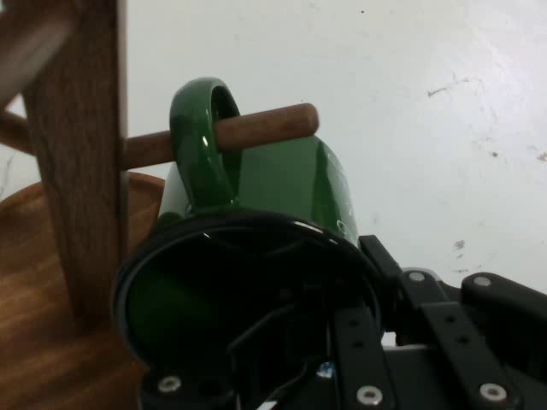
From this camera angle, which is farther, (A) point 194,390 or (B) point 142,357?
(B) point 142,357

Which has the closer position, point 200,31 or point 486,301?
point 486,301

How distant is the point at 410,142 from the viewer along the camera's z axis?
1.304ft

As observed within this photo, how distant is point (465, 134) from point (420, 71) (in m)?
0.069

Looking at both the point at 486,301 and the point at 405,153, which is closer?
the point at 486,301

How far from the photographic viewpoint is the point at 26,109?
13.4cm

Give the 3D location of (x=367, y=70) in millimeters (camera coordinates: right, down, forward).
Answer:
(76, -110, 426)

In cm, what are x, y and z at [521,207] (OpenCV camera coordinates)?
(18.7, 0.3, 39.4)

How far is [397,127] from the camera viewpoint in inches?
15.82

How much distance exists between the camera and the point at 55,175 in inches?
6.07

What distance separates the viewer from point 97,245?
0.187 meters

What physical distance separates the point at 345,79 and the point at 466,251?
0.533 ft

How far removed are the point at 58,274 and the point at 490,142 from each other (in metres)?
0.337

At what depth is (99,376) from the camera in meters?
0.236

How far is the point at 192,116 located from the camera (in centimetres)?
14.8

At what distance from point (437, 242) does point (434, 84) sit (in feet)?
0.512

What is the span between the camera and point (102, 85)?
126mm

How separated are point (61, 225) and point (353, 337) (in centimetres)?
11.1

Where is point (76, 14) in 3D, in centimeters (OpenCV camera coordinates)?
(-4.0, -3.9, 10.7)

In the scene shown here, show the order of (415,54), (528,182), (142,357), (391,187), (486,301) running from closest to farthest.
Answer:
(486,301)
(142,357)
(391,187)
(528,182)
(415,54)

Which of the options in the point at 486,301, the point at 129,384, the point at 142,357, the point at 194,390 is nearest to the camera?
the point at 194,390

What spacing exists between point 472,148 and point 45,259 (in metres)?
0.319

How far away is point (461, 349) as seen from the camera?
108mm
